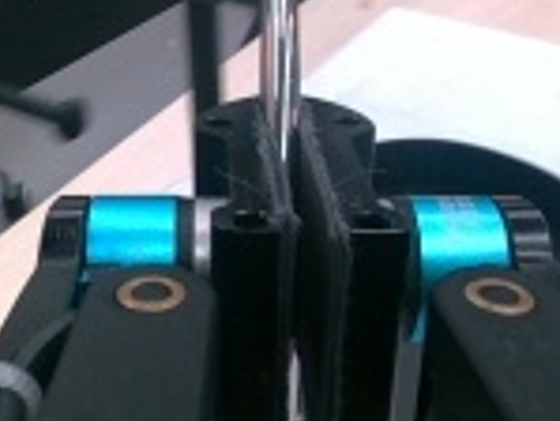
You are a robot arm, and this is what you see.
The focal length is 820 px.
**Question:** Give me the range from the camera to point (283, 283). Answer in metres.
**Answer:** 0.087

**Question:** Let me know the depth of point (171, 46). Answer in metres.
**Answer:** 1.827

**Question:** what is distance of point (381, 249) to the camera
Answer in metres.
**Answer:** 0.082

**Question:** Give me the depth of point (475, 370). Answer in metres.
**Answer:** 0.068

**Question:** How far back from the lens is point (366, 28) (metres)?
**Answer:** 0.598

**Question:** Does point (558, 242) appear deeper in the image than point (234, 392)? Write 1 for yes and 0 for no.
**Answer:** 1

